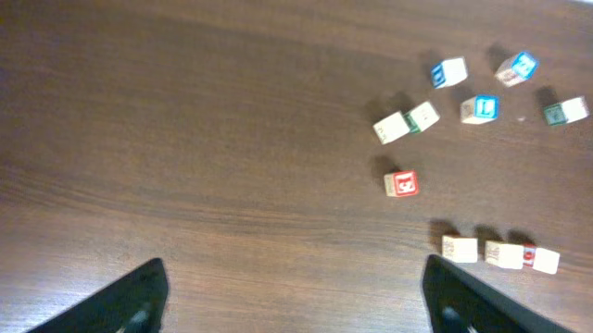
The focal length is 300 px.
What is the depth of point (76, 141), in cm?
38.5
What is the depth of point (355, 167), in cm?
41.9
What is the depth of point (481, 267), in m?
0.428
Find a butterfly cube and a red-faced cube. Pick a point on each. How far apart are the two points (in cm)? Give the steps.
Butterfly cube: at (480, 106), depth ≈ 40.9 cm
Red-faced cube: at (400, 180), depth ≈ 39.2 cm
Difference in the image plane ≈ 15.3 cm
Depth difference = 40.9 - 39.2 = 1.7 cm
Total distance = √(difference in the image plane² + depth difference²) = √(15.3² + 1.7²) = 15.4 cm
